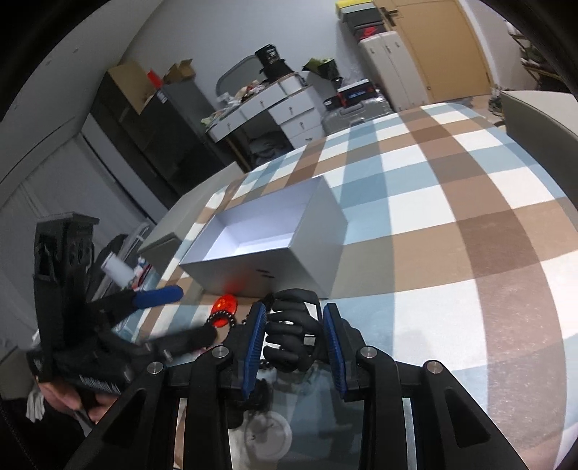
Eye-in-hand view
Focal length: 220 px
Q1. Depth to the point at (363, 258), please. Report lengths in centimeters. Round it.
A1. Roughly 20 cm from the viewpoint.

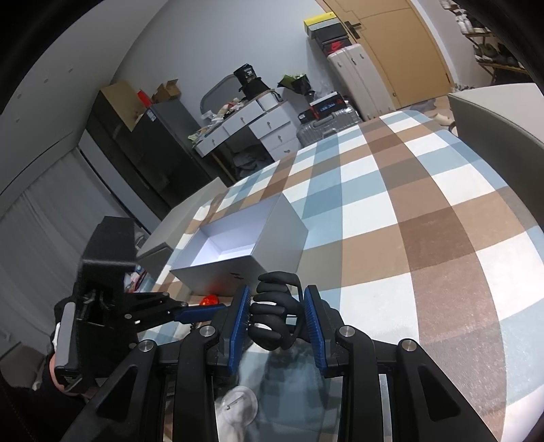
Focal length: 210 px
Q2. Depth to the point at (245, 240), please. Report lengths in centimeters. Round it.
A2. Roughly 33 cm from the viewpoint.

